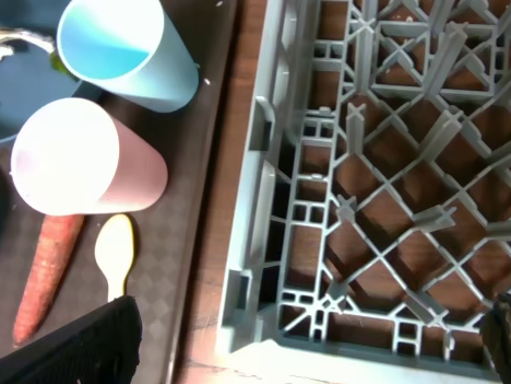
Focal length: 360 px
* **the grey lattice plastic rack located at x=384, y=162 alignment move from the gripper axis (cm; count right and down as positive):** [6.0, 2.3]
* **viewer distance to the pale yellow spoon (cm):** 29.6
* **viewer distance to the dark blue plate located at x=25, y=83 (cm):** 33.4
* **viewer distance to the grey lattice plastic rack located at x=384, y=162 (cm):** 28.5
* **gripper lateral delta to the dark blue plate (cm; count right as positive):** -27.1
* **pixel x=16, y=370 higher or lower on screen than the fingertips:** lower
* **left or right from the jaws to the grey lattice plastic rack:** right
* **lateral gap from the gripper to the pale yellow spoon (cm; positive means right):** -16.2
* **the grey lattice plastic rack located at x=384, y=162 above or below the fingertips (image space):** above
